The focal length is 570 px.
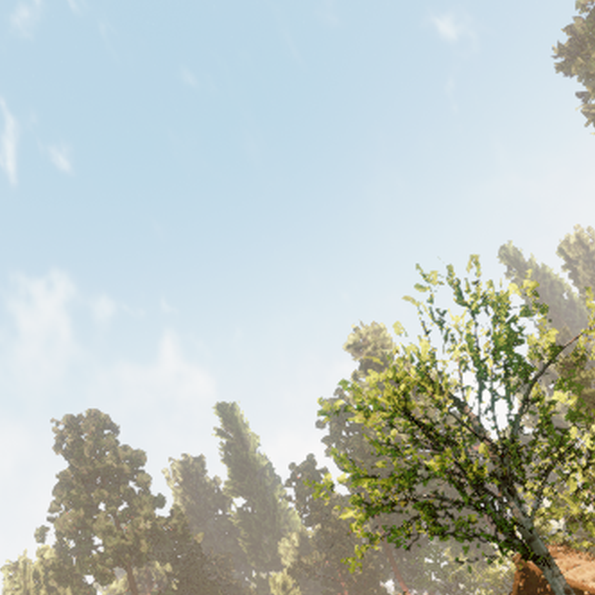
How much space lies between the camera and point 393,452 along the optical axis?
18477mm

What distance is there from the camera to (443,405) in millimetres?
20001

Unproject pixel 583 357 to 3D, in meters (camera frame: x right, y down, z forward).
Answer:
(10.71, 2.43, 20.88)

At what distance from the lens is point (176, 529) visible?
7411 cm

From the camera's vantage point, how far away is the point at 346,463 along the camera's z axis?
63.0ft

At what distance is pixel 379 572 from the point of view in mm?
73391

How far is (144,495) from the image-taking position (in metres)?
76.3

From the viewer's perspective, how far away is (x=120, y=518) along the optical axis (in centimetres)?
7526

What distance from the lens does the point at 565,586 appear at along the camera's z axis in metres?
17.4

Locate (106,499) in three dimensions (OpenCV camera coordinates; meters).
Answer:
(-25.29, 27.44, 74.00)

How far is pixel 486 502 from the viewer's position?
19.6 meters

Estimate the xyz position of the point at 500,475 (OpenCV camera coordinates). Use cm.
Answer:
(747, 668, 1994)
